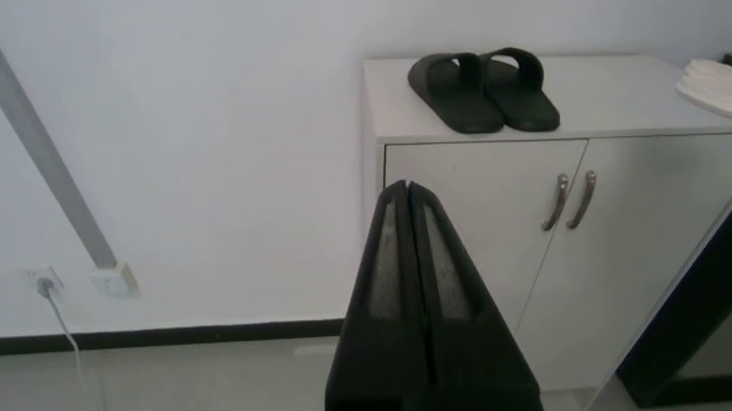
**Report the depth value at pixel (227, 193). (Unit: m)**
The camera is 0.728 m from pixel (227, 193).

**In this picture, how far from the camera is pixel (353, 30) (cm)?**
58.9 cm, roughly.

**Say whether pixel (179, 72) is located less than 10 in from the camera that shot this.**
no

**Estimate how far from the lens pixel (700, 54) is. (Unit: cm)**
Approximately 65.7 cm.

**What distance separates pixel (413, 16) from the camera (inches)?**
About 23.1 in.

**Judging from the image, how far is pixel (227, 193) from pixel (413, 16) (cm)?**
About 43.3 cm.

